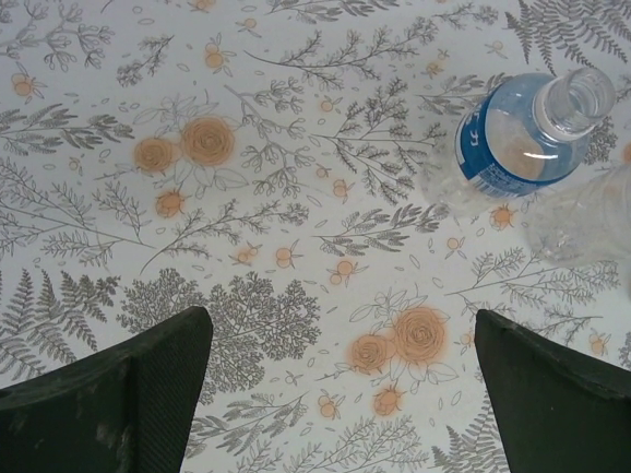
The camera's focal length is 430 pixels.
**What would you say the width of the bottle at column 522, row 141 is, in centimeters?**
6.1

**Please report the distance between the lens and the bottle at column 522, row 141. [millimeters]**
226

